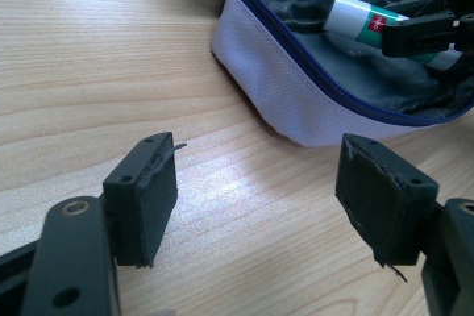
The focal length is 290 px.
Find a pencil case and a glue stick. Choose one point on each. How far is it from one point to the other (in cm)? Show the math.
Pencil case: at (325, 88), depth ≈ 12.4 cm
Glue stick: at (357, 21), depth ≈ 20.3 cm
Offset across the image ≈ 8.2 cm
Depth offset = 20.3 - 12.4 = 7.9 cm
Distance = √(offset across the image² + depth offset²) = √(8.2² + 7.9²) = 11.4 cm
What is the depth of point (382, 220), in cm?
7.7
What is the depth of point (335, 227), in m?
0.14
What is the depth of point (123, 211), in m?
0.07
